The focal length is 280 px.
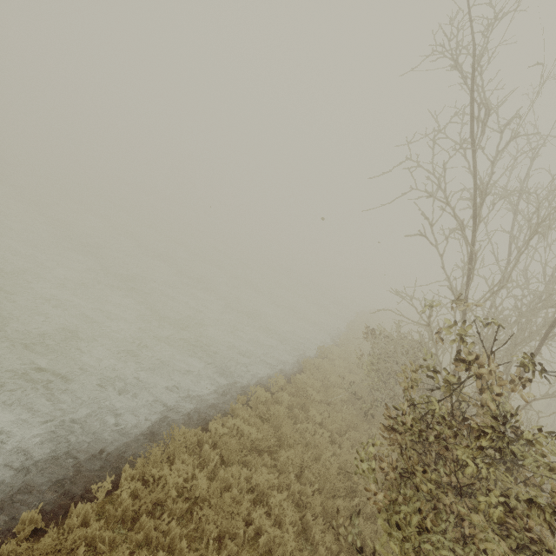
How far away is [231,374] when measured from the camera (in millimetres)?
10406

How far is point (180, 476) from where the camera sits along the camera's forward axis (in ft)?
19.0

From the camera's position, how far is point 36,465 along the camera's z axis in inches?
208

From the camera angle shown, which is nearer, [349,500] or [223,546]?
[223,546]

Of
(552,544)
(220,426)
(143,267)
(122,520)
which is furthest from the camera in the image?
(143,267)

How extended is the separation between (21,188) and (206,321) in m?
25.4

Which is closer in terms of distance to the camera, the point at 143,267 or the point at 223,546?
the point at 223,546

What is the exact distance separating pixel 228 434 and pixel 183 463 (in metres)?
1.53

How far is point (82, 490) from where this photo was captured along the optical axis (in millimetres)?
5102

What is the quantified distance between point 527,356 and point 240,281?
2171 centimetres

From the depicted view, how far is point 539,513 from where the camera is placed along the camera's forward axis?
322 cm

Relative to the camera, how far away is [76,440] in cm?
604

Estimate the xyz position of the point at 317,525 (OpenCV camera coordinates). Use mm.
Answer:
(840, 5254, 5910)

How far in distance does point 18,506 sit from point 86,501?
966 mm

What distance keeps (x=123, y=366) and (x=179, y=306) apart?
6.34 m

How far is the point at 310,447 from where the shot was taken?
7.76m

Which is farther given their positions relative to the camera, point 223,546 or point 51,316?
point 51,316

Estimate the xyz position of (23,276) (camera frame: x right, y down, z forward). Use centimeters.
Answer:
(-1107, -6, 1207)

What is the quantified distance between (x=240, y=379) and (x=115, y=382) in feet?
13.2

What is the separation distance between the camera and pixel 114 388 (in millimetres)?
7836

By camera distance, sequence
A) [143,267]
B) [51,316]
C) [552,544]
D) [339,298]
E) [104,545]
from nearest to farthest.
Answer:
[552,544] < [104,545] < [51,316] < [143,267] < [339,298]
